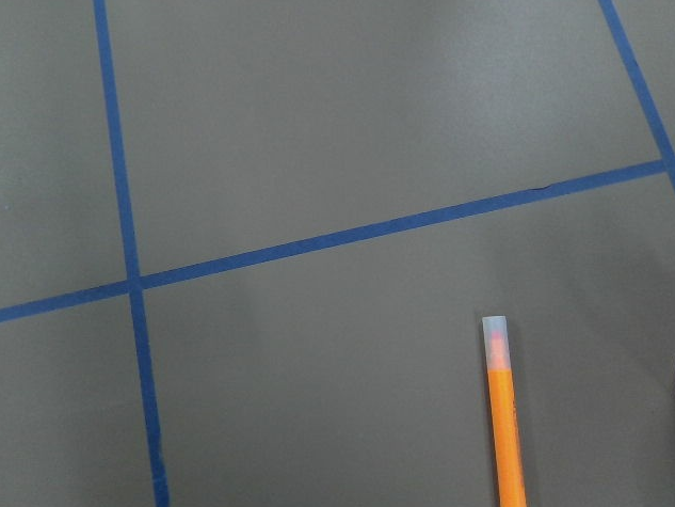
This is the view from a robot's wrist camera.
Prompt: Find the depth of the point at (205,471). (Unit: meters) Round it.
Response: Roughly 0.34 m.

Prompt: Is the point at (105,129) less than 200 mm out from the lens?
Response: No.

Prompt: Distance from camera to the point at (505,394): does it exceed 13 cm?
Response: Yes.

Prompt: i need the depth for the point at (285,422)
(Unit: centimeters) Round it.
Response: Roughly 34 cm.

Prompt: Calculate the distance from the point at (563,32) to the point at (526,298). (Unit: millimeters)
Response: Roughly 210 mm.

